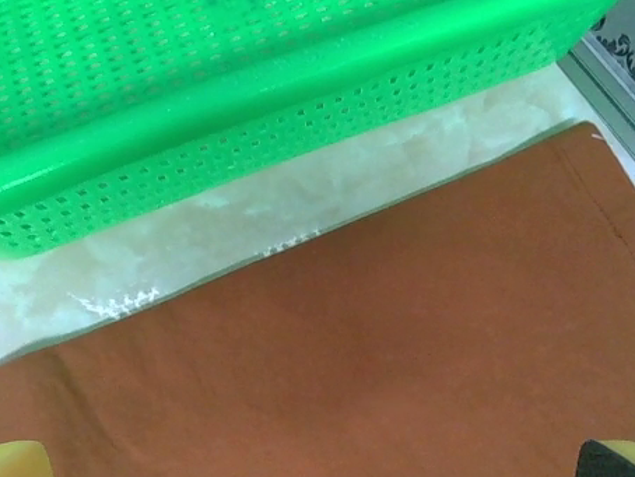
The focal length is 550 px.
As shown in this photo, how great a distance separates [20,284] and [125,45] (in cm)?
12.9

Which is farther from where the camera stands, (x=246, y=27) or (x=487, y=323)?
(x=246, y=27)

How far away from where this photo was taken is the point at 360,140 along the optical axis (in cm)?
26.0

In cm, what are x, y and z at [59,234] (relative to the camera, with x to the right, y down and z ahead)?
(-10.7, -0.2, 22.7)

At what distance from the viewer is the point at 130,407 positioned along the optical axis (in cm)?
21.4

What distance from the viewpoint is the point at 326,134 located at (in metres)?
0.239

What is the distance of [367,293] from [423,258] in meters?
0.029

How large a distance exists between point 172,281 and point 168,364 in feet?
0.116

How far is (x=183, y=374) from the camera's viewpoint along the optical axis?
219 millimetres

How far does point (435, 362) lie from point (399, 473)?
4.5 cm

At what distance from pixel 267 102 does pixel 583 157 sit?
166 mm

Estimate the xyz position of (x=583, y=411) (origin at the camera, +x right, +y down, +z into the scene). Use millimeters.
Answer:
(104, 67, 210)

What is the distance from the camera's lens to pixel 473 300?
228 mm

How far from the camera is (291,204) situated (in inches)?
9.77

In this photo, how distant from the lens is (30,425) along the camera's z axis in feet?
0.696

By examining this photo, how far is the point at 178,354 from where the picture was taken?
0.222m

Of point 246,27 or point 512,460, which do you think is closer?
point 512,460

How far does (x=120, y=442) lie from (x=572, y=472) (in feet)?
0.565

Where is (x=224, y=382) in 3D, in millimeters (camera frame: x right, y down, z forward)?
(-37, 58, 217)

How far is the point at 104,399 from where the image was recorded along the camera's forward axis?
0.216m
